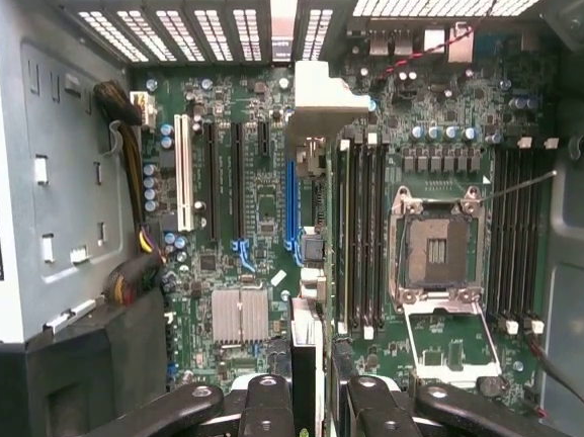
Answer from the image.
1. What distance is there between the motherboard at (x=403, y=214) and the square processor socket at (x=436, y=243)? A rough figure will do. Reply in plain English.
The motherboard at (x=403, y=214) and the square processor socket at (x=436, y=243) sit about 4 centimeters from each other.
2. What's the grasp width for the square processor socket? A rough figure will do. Reply in plain English.
A grasp on the square processor socket requires a jaw opening of about 5 centimeters.
3. the depth at the square processor socket? A rough figure will do. Reply in plain English.
Judging by eye, the square processor socket is 32 centimeters from the camera.
